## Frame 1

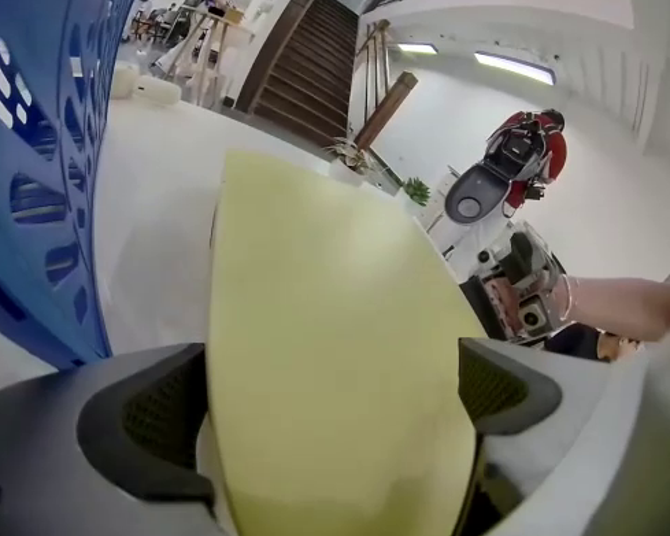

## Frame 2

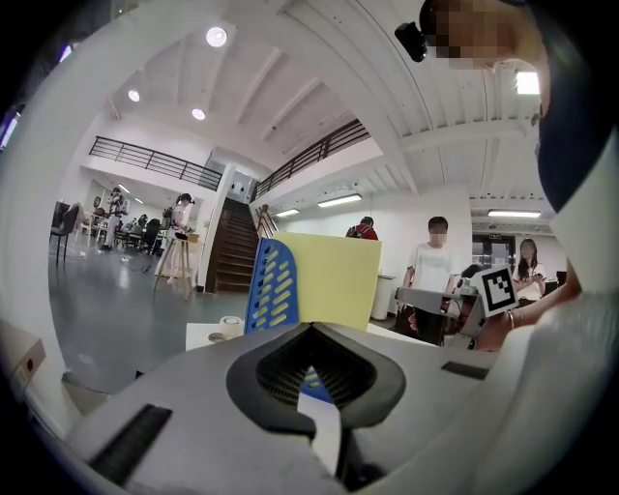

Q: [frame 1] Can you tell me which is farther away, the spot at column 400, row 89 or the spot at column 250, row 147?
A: the spot at column 400, row 89
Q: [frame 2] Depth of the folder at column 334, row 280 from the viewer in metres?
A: 0.26 m
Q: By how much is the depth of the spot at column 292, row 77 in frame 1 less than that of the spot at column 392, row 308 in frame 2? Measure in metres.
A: 0.57 m
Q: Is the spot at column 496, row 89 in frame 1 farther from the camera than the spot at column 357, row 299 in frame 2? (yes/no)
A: yes
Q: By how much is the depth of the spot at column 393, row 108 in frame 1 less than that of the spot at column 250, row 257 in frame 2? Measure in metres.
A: 1.41 m
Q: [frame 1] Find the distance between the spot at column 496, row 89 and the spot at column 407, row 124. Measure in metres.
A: 1.70 m
